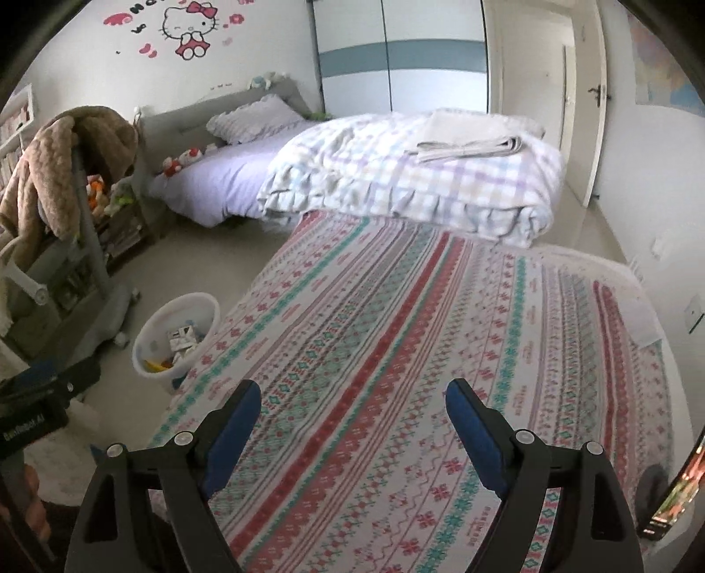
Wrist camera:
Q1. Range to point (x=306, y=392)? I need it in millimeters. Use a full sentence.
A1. The distance from the camera to point (x=306, y=392) is 278 millimeters.

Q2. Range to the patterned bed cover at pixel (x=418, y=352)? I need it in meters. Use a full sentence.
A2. Relative to the camera, the patterned bed cover at pixel (x=418, y=352) sits at a depth of 0.304 meters.

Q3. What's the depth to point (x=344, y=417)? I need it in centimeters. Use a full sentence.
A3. Measured from the camera, point (x=344, y=417) is 25.6 centimeters away.

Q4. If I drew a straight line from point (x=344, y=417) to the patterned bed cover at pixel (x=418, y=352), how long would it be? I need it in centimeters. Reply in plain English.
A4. Straight-line distance, point (x=344, y=417) to the patterned bed cover at pixel (x=418, y=352): 11.2 centimeters.

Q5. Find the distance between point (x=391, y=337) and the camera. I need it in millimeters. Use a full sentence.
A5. In this image, the depth of point (x=391, y=337) is roughly 324 millimeters.

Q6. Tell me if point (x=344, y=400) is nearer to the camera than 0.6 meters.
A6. yes

